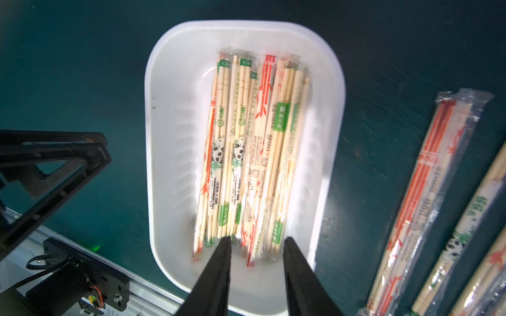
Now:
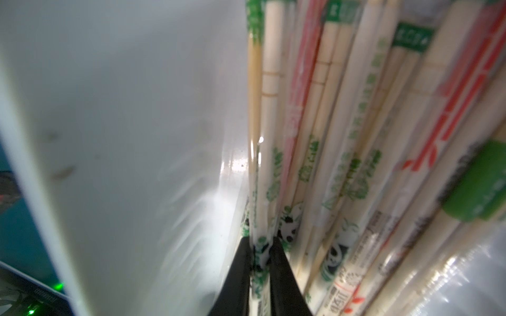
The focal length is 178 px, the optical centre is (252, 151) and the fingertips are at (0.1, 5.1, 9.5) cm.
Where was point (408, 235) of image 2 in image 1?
[266, 144]
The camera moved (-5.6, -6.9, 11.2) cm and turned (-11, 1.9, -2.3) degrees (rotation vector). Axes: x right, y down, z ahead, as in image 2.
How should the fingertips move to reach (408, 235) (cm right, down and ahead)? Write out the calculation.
In image 1: (266, 144)
Lens distortion: small
Without the rotation = (266, 144) rotated by (11, -1.9, 2.3) degrees = (261, 110)
Disparity in x = 261 - 408 = -147 px
Pixels from centre = 261 - 252 = 9 px
Depth = (focal length * move right - pixels from centre * move ahead) / disparity = (178 * (-5.6) - 9 * 11.2) / (-147) = (-996.8 - 100.8) / (-147) = -1097.6 / (-147) = 7.5 cm
Right of the camera ~ 6.6 cm
Down from the camera ~ 3.3 cm
From the fingertips = (right, down, depth) - fingertips = (6.6, 3.3, 7.5) - (0.1, 5.1, 9.5) = (6.5, -1.8, -2.0) cm
Between the fingers? no
